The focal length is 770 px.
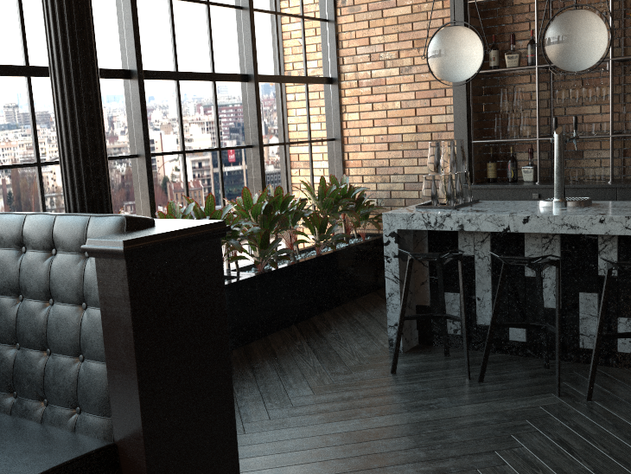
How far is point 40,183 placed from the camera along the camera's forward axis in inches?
179

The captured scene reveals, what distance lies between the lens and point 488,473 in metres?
3.14

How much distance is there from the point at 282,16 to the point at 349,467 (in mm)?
4299

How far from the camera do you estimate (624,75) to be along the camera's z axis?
240 inches

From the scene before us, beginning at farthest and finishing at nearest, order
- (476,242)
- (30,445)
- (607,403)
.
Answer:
(476,242) → (607,403) → (30,445)

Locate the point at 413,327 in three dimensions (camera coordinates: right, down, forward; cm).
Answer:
(64, 59, 498)

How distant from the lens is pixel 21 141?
4.45 m

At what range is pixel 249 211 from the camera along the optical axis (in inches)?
219

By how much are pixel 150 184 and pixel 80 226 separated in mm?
2641

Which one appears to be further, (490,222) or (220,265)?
(490,222)

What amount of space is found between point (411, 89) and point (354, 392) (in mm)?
3329

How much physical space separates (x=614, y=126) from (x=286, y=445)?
409 centimetres

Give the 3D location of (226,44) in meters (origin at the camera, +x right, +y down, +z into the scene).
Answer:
(-0.68, -1.47, 5.90)

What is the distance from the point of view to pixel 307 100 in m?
6.80

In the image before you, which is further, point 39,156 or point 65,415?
point 39,156

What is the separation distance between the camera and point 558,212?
4306mm

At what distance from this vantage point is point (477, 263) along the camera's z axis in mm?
4709

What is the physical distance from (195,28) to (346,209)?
189 centimetres

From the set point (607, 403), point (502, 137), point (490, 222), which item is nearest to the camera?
point (607, 403)

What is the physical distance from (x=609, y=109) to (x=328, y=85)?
2454mm

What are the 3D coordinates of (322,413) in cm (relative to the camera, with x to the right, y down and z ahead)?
(4, 91, 392)

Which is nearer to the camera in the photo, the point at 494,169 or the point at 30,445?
the point at 30,445

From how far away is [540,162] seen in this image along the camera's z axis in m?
6.26
